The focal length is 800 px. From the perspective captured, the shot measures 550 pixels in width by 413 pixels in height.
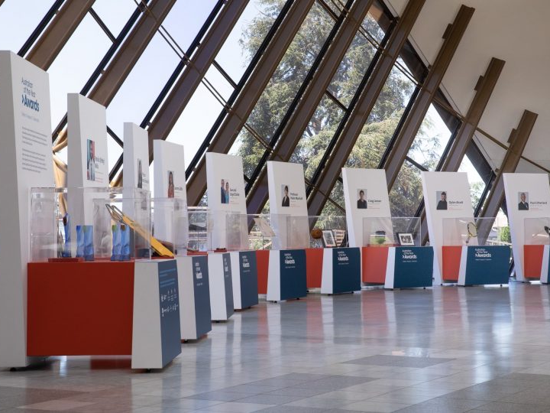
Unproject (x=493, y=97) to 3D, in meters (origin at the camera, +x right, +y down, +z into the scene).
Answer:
(6.37, -3.18, 23.42)

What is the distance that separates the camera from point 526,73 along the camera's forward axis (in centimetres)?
2358

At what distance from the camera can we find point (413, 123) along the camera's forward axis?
67.2 ft

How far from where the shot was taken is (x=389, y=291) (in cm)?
1663

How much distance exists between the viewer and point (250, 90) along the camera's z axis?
15633 millimetres

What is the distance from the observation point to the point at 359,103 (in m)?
19.0

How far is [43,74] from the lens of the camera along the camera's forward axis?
739 cm

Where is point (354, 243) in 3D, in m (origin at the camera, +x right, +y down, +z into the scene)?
(1.71, 0.80, 17.34)

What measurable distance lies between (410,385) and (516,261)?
49.5ft

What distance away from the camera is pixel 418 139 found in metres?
21.4

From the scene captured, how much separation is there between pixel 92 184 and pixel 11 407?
3.34m

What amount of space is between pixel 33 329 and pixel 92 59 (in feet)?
21.0

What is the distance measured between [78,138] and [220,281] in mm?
3390

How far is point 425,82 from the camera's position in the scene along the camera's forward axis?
2103 centimetres

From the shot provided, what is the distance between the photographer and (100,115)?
27.5 feet

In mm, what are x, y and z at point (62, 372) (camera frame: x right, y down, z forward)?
(-1768, 1381, 6712)

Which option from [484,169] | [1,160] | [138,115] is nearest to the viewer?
[1,160]

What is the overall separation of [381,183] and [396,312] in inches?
263

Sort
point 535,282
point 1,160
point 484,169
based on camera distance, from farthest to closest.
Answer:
point 484,169 → point 535,282 → point 1,160

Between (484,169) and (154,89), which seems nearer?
(154,89)

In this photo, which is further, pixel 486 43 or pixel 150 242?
pixel 486 43

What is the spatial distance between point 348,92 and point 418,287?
191 inches

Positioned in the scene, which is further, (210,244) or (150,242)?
(210,244)
